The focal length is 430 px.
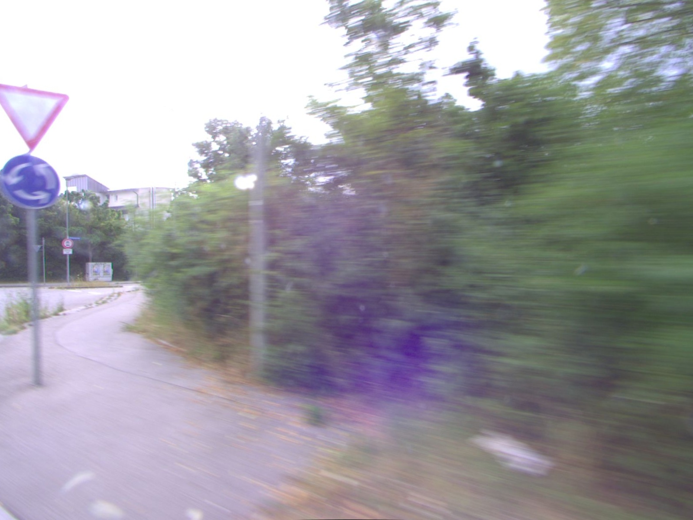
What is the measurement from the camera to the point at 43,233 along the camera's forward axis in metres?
39.7

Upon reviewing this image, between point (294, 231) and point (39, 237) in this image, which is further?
point (39, 237)

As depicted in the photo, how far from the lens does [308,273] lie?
15.6ft

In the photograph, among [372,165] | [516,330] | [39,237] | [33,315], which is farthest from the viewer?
[39,237]

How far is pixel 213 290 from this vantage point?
22.0 feet

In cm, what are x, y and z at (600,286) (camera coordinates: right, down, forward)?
(139, 14, 231)

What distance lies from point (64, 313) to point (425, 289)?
11.5 meters

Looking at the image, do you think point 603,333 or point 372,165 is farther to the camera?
point 372,165

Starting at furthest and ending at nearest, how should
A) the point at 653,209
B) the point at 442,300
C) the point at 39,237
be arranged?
the point at 39,237, the point at 442,300, the point at 653,209

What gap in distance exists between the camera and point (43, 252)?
1421 inches

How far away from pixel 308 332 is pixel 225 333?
2.81 meters

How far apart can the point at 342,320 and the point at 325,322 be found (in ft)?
0.78

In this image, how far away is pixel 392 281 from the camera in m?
4.42

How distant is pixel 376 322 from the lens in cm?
456

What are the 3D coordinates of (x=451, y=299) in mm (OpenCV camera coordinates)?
(1083, 393, 4346)

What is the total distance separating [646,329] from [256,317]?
4.68m

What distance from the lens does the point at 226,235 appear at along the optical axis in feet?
17.6

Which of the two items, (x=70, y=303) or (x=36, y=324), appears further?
(x=70, y=303)

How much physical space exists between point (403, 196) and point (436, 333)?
147cm

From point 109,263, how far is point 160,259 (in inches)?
1441

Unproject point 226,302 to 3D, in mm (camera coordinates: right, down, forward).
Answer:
(-1748, 589, 6189)

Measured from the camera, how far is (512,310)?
13.1ft

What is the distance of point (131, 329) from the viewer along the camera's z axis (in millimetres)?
8601
